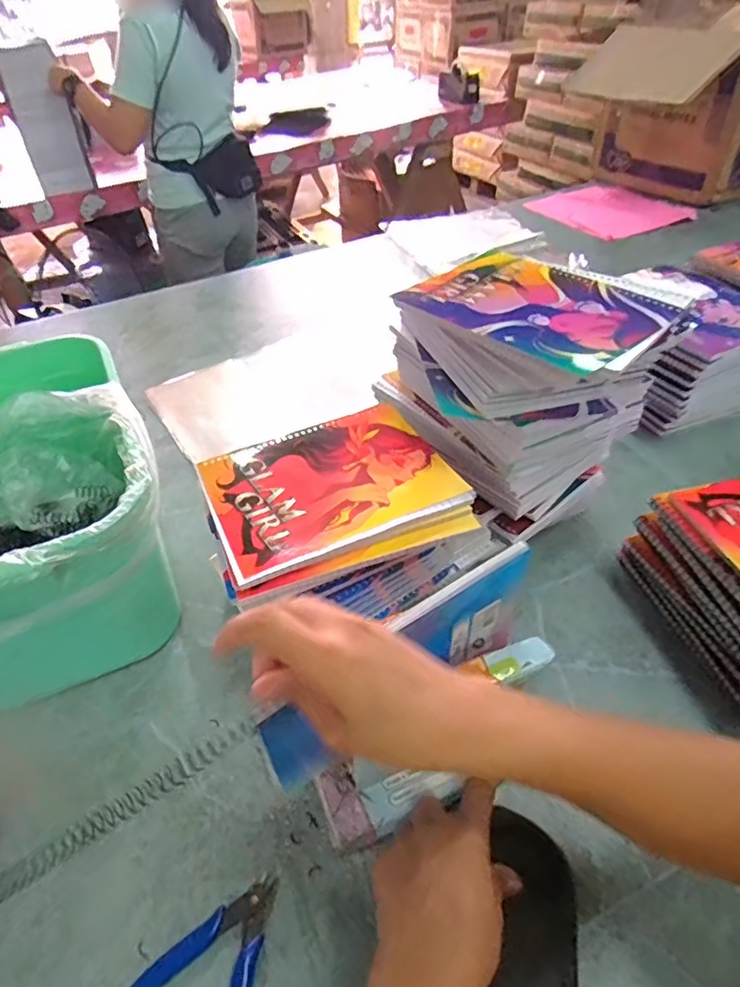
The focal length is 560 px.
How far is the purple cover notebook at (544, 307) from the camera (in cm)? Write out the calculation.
Opposite edges: (411, 286), (668, 348)
Actual span ≈ 22.5 cm
Span in the image = √((668 - 411)² + (348 - 286)²) = 264 px
Depth = focal length · actual span / span in the image = 560 · 22.5 / 264 = 47.7 cm
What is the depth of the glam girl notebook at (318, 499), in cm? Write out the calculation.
Opposite edges: (230, 577), (470, 486)
Actual span ≈ 21.9 cm
Span in the image = √((470 - 230)² + (577 - 486)²) = 257 px
Depth = focal length · actual span / span in the image = 560 · 21.9 / 257 = 47.7 cm
